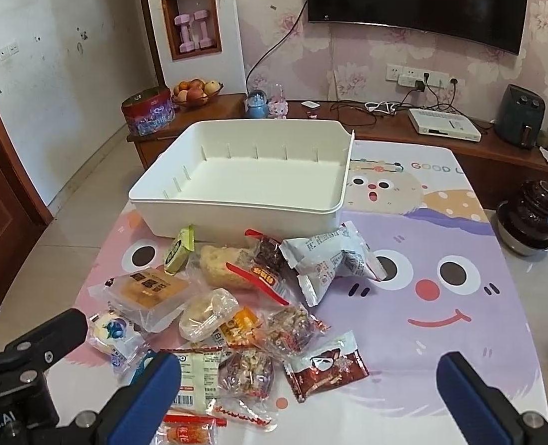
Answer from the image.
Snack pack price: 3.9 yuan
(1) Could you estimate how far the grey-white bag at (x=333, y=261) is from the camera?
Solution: Approximately 12.7 in.
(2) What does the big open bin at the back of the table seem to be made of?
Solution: It seems to be made of plastic.
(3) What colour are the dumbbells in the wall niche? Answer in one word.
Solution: Pink
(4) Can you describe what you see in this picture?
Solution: Assorted packaged snacks are piled in front of an empty cream-white bin on a table with a colourful cartoon-face covering, with dark gripper parts at the edges and a wooden cabinet under a wall-mounted screen behind.
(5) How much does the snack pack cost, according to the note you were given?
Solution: 3.9 yuan
